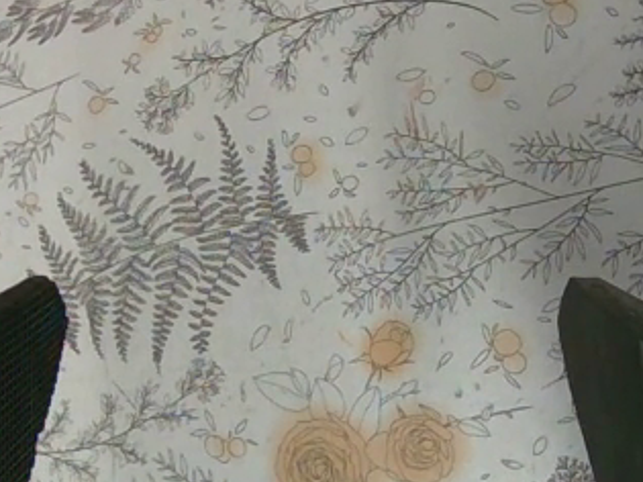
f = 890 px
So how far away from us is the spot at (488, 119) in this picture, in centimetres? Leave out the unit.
32.9

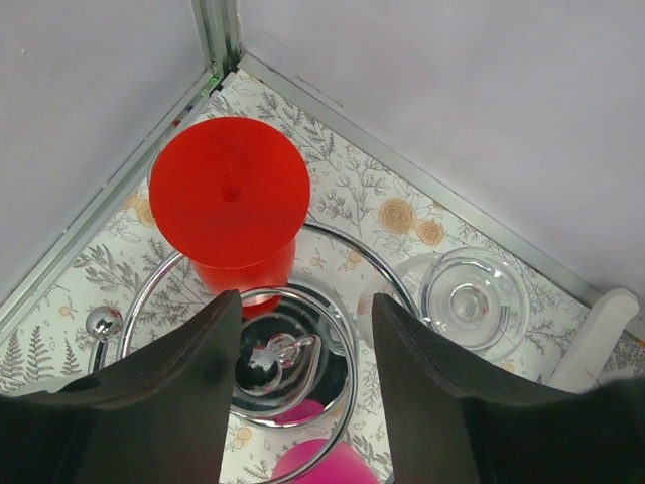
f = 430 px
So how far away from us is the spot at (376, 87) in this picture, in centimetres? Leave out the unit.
41.4

